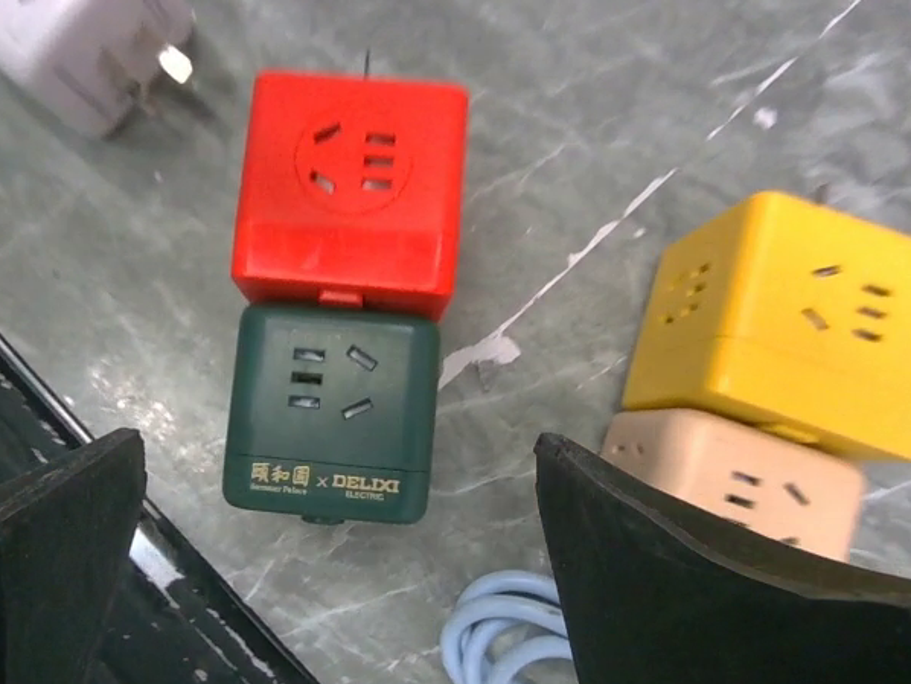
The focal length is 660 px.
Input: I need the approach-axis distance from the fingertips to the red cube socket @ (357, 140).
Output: About 76 mm.
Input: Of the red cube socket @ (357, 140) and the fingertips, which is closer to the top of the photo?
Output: The red cube socket @ (357, 140).
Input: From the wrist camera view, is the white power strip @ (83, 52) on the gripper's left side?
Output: yes
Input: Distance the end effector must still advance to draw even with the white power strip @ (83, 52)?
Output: 112 mm.
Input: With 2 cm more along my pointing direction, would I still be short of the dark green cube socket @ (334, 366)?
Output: yes
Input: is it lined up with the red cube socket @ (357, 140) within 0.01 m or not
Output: no
